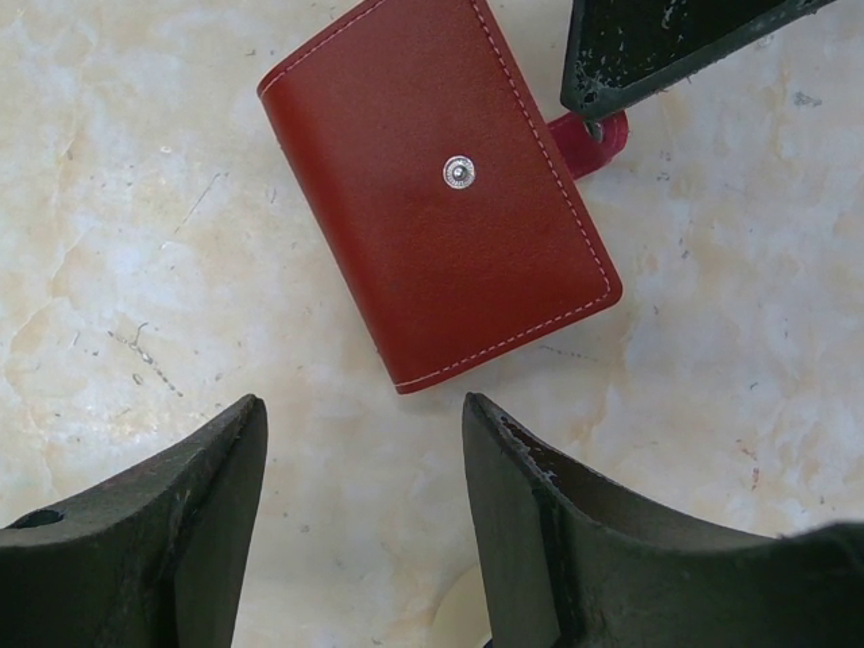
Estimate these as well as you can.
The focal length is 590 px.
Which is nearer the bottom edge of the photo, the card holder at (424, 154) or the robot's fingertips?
the robot's fingertips
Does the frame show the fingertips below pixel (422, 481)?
no
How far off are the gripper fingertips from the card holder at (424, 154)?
2.8 inches
